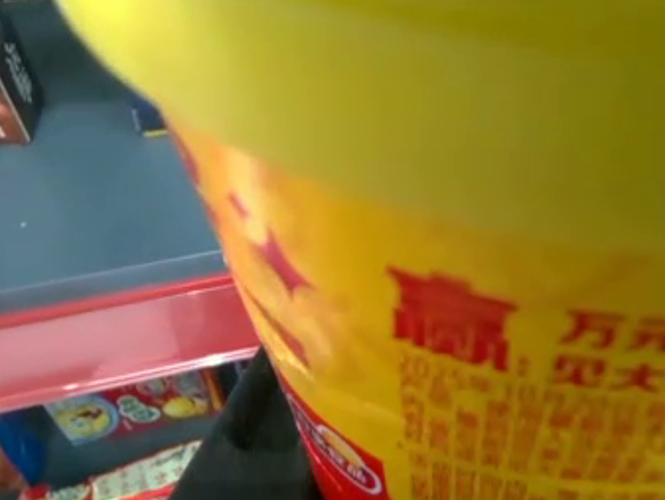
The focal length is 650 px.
[INFO] measured depth of the spot at pixel (0, 40): 34 centimeters
[INFO] the spot at pixel (210, 259) depth from viewpoint: 29 centimeters
[INFO] true distance the spot at pixel (0, 40) to the spot at pixel (48, 196): 8 centimeters
[INFO] the spot at pixel (83, 431) observed depth: 60 centimeters
